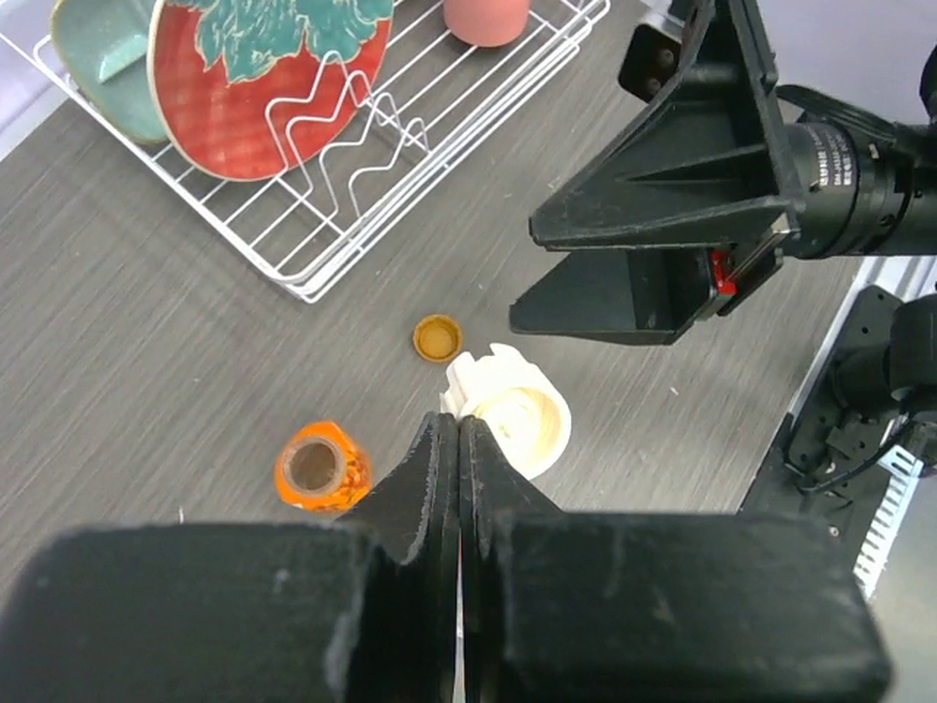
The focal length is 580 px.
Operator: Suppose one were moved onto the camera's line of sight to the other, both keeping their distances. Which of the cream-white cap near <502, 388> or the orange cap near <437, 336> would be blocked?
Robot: the orange cap
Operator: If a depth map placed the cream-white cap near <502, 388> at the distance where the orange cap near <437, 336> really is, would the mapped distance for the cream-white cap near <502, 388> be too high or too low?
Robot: too high
